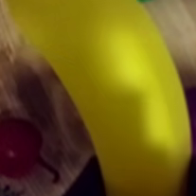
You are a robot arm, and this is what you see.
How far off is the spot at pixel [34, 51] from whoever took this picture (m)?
approximately 0.296 meters
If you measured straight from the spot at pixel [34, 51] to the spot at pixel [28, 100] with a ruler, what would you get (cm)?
approximately 4.0 centimeters
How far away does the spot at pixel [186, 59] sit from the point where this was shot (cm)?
approximately 30.6 centimeters
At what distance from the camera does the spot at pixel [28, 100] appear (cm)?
approximately 30.0 centimeters
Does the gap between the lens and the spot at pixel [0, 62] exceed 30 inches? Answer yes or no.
no
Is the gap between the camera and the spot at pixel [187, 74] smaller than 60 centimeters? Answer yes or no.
yes
